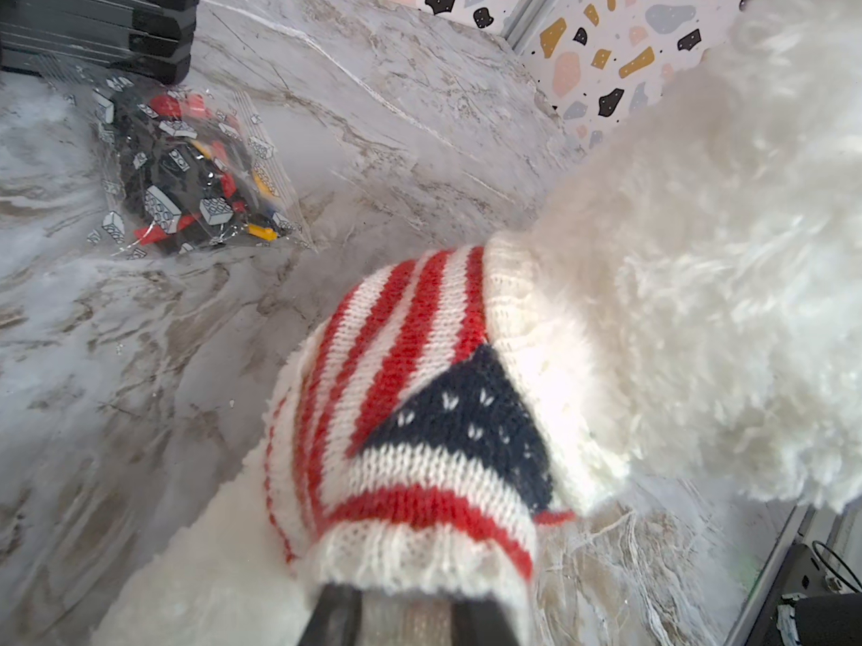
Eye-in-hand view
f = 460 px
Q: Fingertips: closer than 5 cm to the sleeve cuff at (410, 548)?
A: yes
